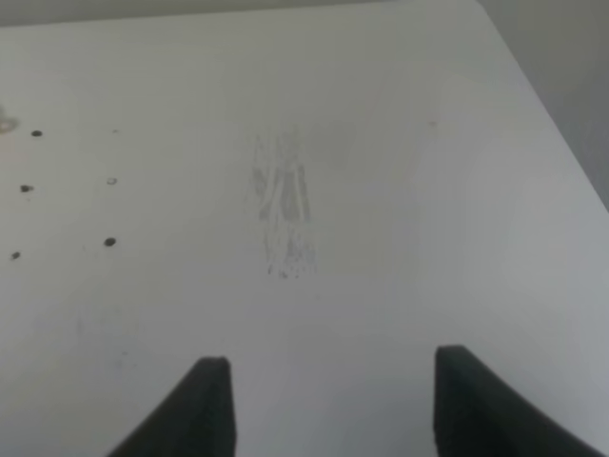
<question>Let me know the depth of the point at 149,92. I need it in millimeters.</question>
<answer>Roughly 572 millimeters from the viewpoint.</answer>
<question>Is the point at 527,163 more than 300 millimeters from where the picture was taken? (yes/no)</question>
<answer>Yes</answer>
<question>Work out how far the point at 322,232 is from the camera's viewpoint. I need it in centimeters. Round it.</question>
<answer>It's about 45 centimeters away.</answer>
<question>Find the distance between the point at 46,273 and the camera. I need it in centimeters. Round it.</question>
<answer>The point at 46,273 sits about 43 centimeters away.</answer>
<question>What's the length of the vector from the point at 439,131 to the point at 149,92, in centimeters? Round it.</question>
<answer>About 28 centimeters, straight-line.</answer>
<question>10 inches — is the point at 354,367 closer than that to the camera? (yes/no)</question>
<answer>No</answer>
